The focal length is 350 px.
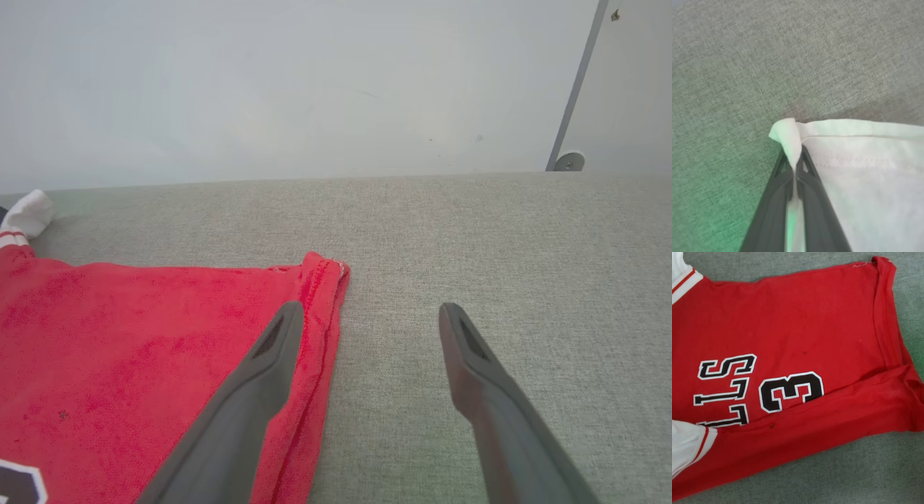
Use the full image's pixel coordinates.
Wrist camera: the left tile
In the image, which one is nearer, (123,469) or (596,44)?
(123,469)

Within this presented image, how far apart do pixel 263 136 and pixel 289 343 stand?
17.58 inches

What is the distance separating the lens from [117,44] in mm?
426

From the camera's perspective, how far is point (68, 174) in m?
0.573

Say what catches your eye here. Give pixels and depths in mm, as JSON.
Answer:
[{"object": "plain pale wall", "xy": [268, 85], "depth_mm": 440}]

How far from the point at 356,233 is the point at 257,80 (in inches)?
11.40

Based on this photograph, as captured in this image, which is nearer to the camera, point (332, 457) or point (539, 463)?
point (539, 463)

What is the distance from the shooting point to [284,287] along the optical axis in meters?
0.220

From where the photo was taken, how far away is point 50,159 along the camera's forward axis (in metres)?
0.558

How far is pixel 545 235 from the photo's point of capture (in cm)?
23.7

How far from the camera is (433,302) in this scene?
20.6 cm

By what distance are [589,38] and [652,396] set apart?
0.423 metres

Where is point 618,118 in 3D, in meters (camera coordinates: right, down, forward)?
(0.420, -0.199, 0.470)

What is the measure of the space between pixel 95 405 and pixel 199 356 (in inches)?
2.15

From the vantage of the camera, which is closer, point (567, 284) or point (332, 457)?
point (332, 457)

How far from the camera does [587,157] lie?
51.0 centimetres

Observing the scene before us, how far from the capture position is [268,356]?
87 millimetres

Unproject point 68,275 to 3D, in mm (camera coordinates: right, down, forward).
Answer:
(-188, 17, 255)
